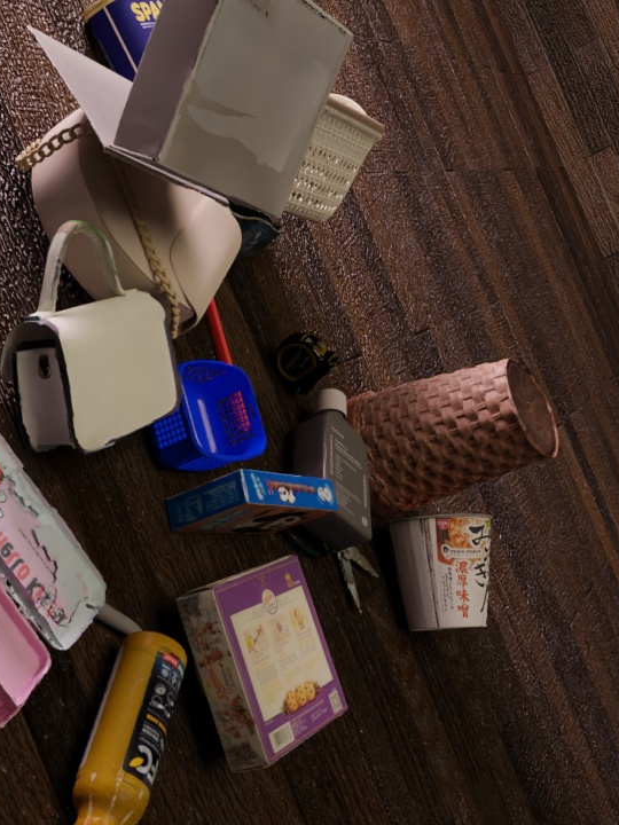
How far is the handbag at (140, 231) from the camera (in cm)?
96.6
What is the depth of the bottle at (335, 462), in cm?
111.6
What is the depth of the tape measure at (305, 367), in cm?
115.2
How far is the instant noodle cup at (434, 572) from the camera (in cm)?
119.8
